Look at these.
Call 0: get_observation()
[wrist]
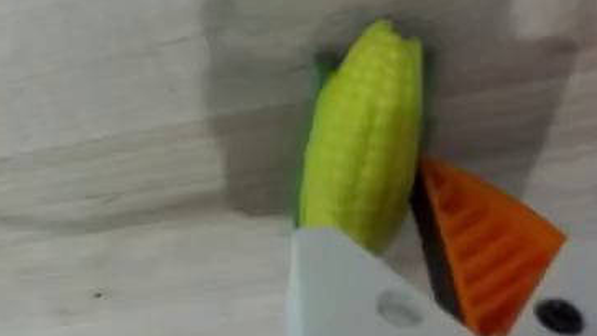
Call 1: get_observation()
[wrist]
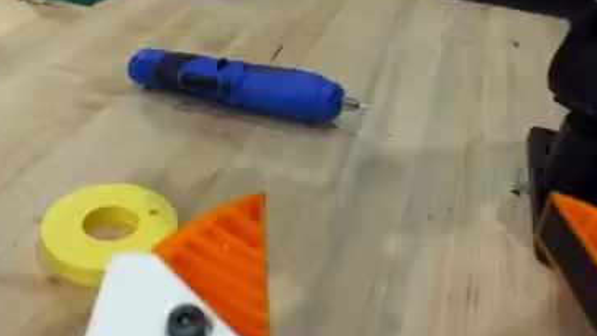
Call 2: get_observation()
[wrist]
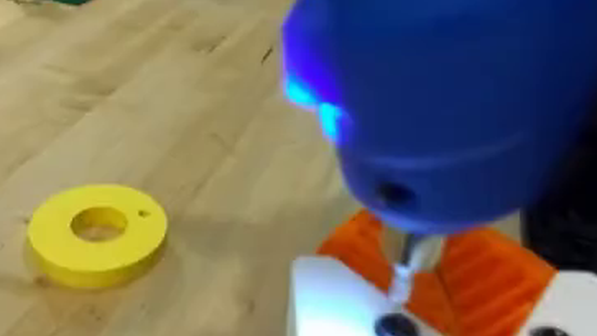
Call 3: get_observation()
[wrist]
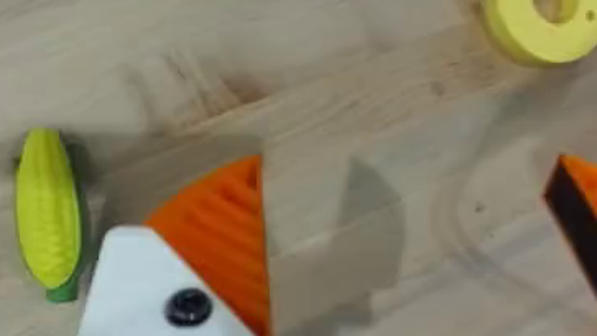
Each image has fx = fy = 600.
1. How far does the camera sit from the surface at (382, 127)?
Estimated at 407mm.
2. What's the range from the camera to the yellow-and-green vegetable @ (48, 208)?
306mm from the camera.
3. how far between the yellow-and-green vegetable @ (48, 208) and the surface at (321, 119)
I'd say 179mm.
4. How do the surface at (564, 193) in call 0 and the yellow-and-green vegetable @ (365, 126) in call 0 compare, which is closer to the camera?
Should be the yellow-and-green vegetable @ (365, 126) in call 0.
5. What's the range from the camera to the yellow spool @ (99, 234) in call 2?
Depth: 402mm.
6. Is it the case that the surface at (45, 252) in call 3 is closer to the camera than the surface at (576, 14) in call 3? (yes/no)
yes
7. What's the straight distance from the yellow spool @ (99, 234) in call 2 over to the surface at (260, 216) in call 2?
roughly 117mm
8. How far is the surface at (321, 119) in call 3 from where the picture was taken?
Looks like 396mm.
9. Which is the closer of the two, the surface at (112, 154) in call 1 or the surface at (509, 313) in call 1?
Going with the surface at (509, 313) in call 1.
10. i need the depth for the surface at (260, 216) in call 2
448mm or so.
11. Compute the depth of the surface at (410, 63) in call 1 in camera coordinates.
Looks like 712mm.
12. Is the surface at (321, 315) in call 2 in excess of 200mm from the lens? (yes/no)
no
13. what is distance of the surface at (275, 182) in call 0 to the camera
Estimated at 201mm.
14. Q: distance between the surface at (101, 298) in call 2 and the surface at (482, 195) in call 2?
They're about 305mm apart.
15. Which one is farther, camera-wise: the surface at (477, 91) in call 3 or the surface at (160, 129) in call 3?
Farther: the surface at (477, 91) in call 3
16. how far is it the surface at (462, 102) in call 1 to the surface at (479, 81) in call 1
Straight line: 68mm.
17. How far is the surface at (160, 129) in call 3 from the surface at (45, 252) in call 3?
Looks like 103mm.
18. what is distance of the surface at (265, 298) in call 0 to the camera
About 231mm.
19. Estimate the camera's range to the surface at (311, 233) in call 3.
I'd say 381mm.
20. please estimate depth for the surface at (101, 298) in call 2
Maybe 359mm.
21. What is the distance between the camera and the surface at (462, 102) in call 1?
That's 642mm.
